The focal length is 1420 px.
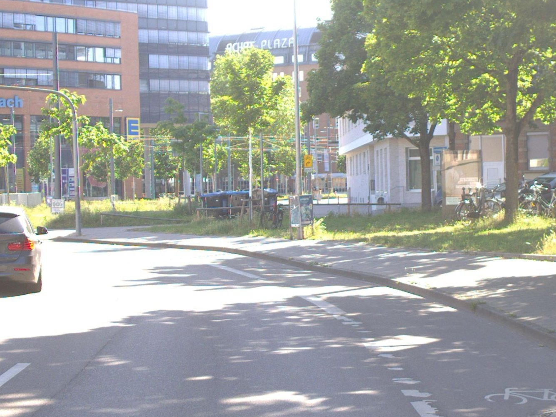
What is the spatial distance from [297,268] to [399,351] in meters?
15.4

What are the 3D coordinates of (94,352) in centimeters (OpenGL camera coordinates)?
(-175, -136, -1357)

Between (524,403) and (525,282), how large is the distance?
1092 cm

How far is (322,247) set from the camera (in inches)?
1371

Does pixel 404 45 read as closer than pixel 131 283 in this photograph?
No

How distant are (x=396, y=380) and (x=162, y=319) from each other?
20.4ft

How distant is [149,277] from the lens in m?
26.0

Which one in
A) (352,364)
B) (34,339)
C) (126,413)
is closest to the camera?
(126,413)

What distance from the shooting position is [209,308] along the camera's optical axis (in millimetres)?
18854

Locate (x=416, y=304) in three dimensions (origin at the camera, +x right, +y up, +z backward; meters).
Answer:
(1.93, -1.32, -19.85)

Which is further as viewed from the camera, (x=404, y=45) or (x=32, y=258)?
(x=404, y=45)

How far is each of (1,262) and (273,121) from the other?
2791 cm

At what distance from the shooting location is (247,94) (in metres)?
47.9

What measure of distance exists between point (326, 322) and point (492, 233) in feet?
57.9

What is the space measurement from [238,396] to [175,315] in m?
7.34

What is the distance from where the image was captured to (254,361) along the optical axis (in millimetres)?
12880

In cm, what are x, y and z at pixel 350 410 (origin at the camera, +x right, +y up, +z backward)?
(51, -141, -999)

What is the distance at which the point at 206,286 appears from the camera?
23.6m

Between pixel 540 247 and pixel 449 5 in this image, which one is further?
pixel 540 247

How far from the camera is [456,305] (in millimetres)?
19630

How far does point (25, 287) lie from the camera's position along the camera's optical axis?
23.4 m

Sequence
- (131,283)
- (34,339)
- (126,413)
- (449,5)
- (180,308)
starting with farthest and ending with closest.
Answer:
(131,283) → (449,5) → (180,308) → (34,339) → (126,413)

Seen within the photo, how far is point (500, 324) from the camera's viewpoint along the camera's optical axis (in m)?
16.8
